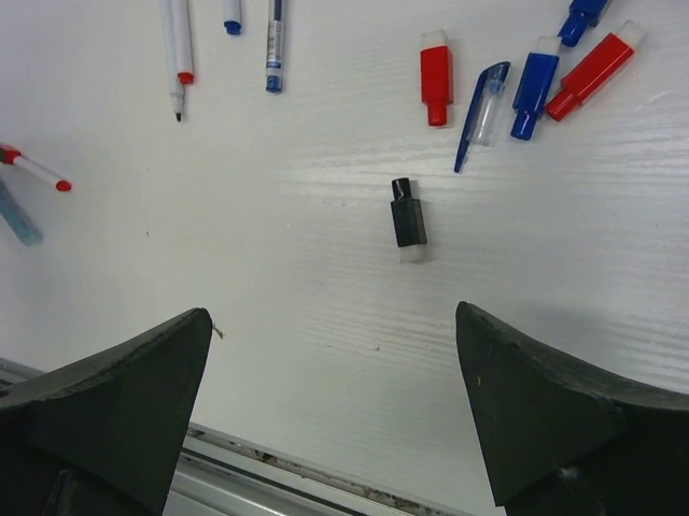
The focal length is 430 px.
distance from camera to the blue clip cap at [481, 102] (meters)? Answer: 0.191 meters.
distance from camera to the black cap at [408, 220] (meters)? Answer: 0.203 meters.
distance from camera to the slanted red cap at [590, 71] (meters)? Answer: 0.164 meters.
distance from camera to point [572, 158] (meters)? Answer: 0.179 meters.
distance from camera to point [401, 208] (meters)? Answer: 0.204 meters.
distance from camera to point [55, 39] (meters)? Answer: 0.337 meters.
